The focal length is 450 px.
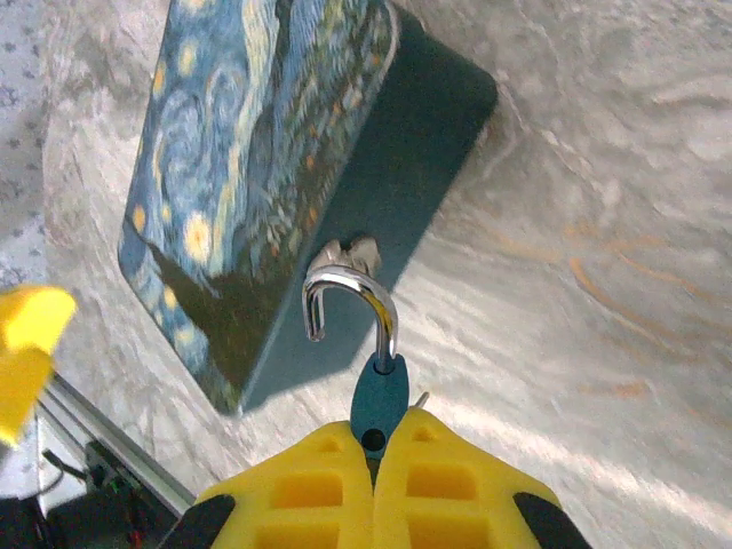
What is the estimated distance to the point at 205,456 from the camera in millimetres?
353

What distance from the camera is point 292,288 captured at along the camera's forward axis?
16.0cm

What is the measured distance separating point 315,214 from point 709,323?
5.28 inches

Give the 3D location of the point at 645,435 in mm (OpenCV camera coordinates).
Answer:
(100, 57, 158)

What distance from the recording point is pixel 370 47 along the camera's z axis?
5.08 inches

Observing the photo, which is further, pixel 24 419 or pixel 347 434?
pixel 24 419

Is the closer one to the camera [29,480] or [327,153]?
[327,153]

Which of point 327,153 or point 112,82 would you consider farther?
point 112,82

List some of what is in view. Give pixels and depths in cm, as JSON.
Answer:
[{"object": "padlock", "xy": [379, 395], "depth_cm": 8.9}]

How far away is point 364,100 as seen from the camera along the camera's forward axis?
13.2 centimetres

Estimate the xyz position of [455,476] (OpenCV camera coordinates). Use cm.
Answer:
(1.4, 3.2, 7.1)

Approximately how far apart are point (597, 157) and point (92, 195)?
1.533 feet

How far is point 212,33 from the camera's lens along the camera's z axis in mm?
176

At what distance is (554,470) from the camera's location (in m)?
0.18

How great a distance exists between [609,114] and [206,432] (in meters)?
0.34

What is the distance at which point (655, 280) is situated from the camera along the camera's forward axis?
153mm

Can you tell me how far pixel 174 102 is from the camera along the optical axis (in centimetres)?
19.7

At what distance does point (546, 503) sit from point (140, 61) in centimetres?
42.9
